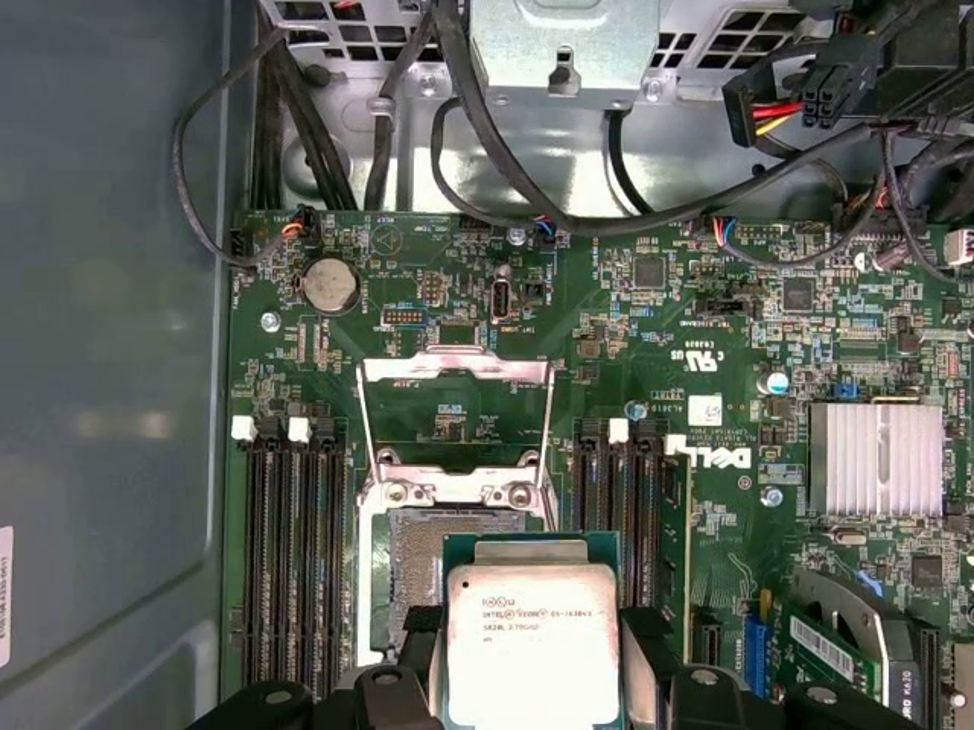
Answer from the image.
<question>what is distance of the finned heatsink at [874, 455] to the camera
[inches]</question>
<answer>8.7 inches</answer>
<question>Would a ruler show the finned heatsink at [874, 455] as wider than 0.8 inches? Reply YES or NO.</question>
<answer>YES</answer>
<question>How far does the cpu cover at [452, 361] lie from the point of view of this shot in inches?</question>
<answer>9.0 inches</answer>
